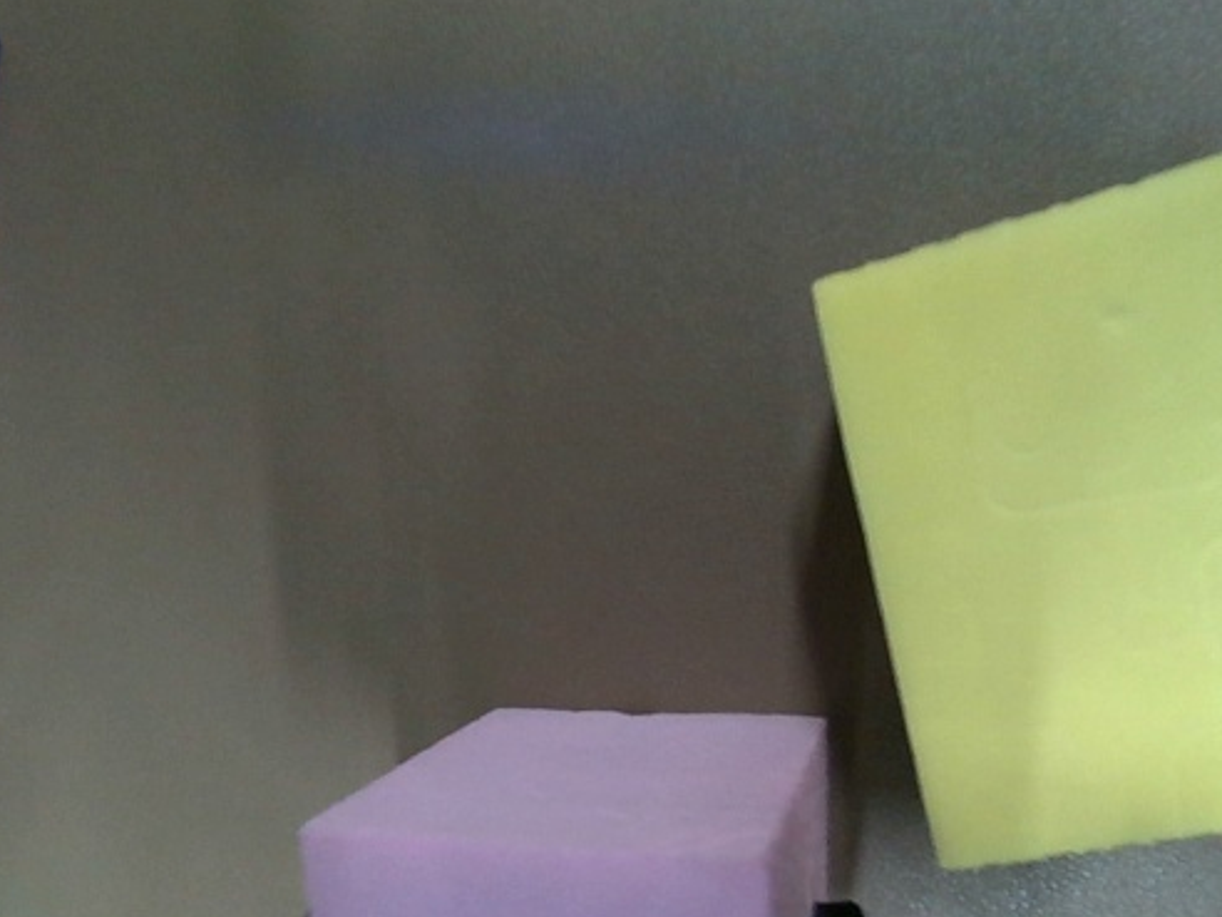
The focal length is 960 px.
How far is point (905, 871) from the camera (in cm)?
16.2
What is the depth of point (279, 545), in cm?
18.6
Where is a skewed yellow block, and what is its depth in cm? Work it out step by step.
Location: (1138, 413)
Edges: (1126, 187), (1215, 832)
Span in the image = sqrt((1215 - 1126)**2 + (832 - 187)**2) = 651 px
Real span ~ 6.2 cm
Distance = focal length * real span / span in the image = 960 * 6.2 / 651 = 9.1 cm
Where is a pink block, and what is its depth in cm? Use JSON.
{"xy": [560, 910], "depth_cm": 11.0}
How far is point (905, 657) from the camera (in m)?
0.098
